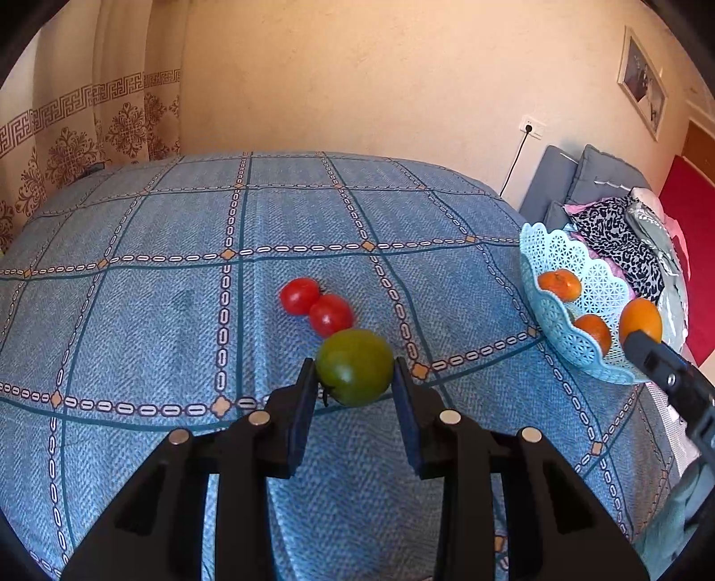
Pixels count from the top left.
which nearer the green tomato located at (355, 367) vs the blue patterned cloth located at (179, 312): the green tomato
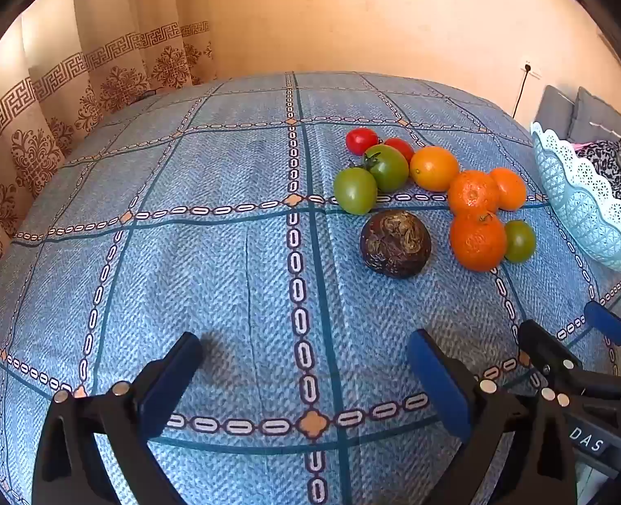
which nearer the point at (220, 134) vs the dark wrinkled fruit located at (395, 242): the dark wrinkled fruit located at (395, 242)
